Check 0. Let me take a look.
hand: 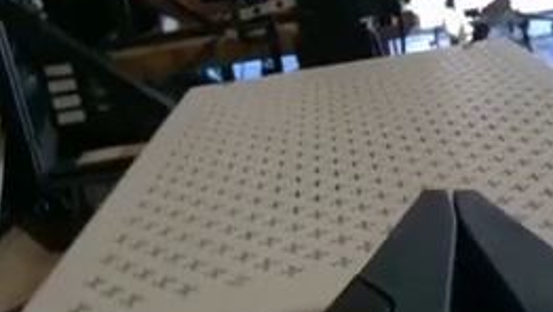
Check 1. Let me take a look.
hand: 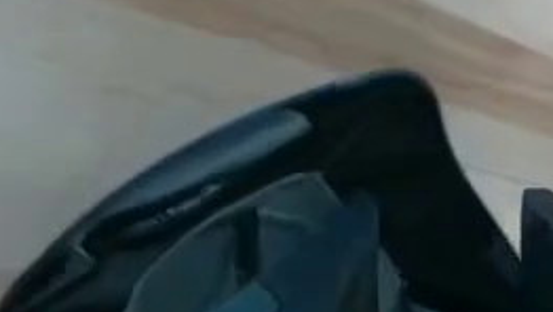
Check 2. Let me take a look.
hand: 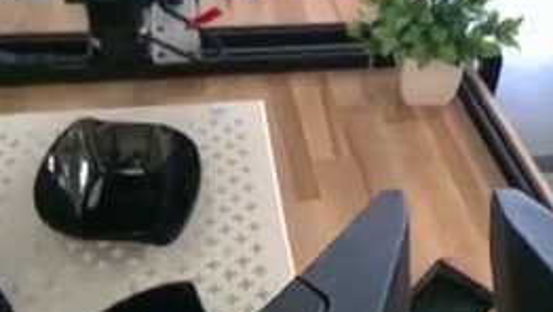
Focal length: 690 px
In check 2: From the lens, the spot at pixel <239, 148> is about 17.9 inches away.
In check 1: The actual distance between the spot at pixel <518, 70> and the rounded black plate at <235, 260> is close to 2.4 inches.
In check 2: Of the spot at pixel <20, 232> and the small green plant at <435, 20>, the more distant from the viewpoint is the small green plant at <435, 20>.
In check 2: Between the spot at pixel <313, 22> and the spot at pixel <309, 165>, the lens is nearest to the spot at pixel <309, 165>.
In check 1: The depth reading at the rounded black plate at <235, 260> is 4.6 inches.
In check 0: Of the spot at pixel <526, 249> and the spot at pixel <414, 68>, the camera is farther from the spot at pixel <414, 68>.
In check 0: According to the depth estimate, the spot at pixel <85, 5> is 74.3 inches from the camera.
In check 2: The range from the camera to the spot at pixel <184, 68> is 30.4 inches.
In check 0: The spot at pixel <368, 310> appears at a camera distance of 2.7 inches.
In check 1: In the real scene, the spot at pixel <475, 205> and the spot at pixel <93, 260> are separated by 2.6 inches, point to point.
